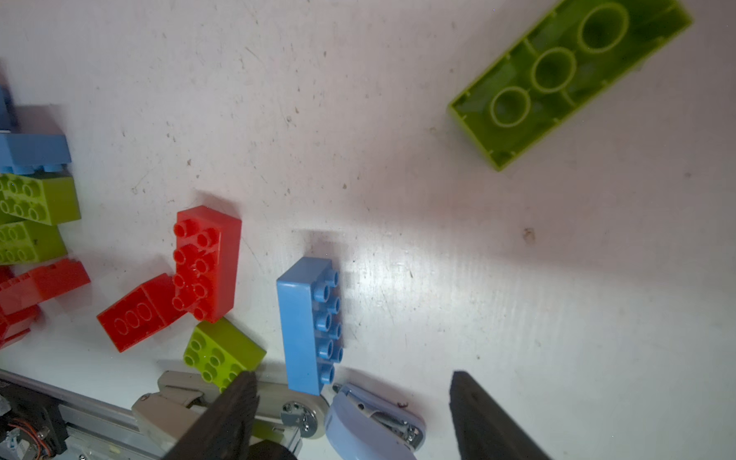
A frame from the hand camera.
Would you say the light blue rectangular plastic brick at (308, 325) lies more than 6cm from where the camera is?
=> yes
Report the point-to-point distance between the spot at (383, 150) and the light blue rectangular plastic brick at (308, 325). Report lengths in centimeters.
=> 9.2cm
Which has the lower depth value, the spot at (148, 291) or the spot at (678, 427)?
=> the spot at (678, 427)
